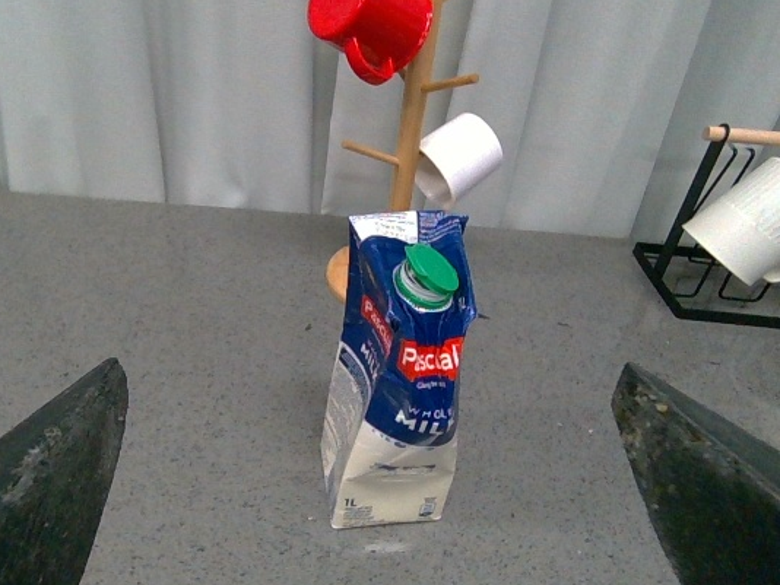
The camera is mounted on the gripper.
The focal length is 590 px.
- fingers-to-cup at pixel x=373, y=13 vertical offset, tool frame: up 2.1 cm
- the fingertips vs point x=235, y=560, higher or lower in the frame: higher
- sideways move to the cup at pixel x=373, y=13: right 3.4 cm
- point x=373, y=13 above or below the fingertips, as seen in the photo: above
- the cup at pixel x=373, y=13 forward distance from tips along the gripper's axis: 37.3 cm
